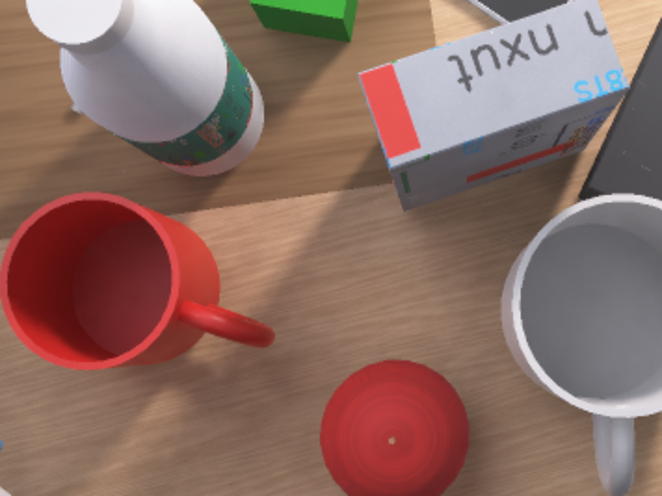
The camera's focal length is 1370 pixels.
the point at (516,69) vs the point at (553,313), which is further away It's the point at (553,313).
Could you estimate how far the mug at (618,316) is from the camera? I'd estimate 0.649 metres.
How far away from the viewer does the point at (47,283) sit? About 0.630 metres.
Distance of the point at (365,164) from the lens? It's 0.668 metres away.
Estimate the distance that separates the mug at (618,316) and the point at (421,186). Just about 0.133 metres.
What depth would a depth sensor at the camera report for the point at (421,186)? The point at (421,186) sits about 0.583 metres away.
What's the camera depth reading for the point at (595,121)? 0.559 metres.
